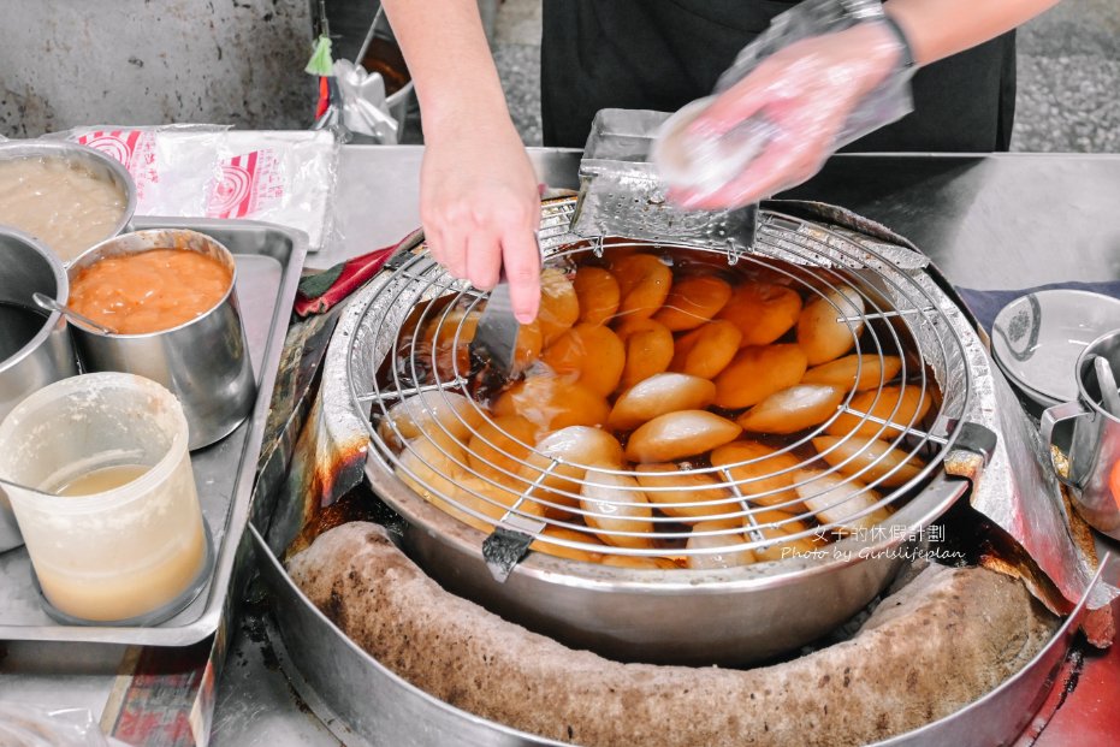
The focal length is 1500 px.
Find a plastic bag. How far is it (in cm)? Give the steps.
Position in the image: (227, 172)
Opposite edges: (47, 136), (333, 191)
Size in pixels = sqrt((333 - 47)^2 + (191 - 136)^2) = 291 px
Physical size ≈ 25.2 cm
Distance = focal length * physical size / size in pixels = 1500 * 25.2 / 291 = 129.9 cm
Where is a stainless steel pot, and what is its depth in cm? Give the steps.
Position in the image: (676, 597)
Opposite edges: (397, 510), (965, 448)
Size in pixels = sqrt((965 - 397)^2 + (510 - 448)^2) = 571 px
Physical size ≈ 34.6 cm
Distance = focal length * physical size / size in pixels = 1500 * 34.6 / 571 = 90.9 cm
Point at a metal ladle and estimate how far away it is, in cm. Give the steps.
Position in the image: (70, 314)
Opposite edges: (31, 295), (116, 333)
Size in pixels = sqrt((116 - 31)^2 + (333 - 295)^2) = 93 px
Physical size ≈ 5.5 cm
Distance = focal length * physical size / size in pixels = 1500 * 5.5 / 93 = 88.7 cm
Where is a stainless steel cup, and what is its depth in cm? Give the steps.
Position in the image: (184, 347)
Opposite edges: (114, 238), (235, 426)
Size in pixels = sqrt((235 - 114)^2 + (426 - 238)^2) = 224 px
Physical size ≈ 14.1 cm
Distance = focal length * physical size / size in pixels = 1500 * 14.1 / 224 = 94.4 cm
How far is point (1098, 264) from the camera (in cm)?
124.5
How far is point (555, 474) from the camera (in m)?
0.914
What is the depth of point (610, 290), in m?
1.044
